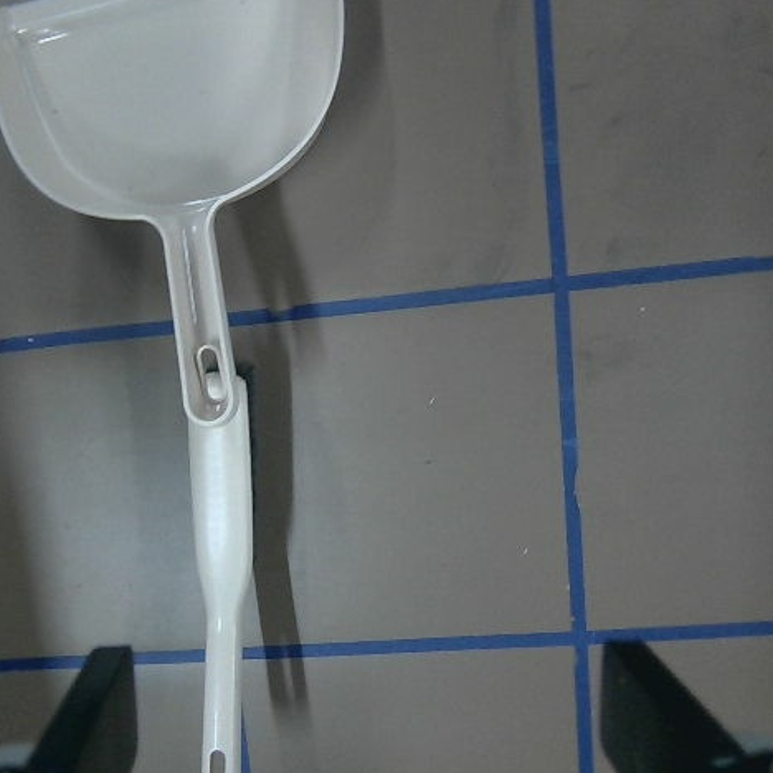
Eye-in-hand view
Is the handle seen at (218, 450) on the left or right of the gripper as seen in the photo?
left
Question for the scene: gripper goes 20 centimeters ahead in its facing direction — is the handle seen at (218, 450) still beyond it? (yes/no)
yes
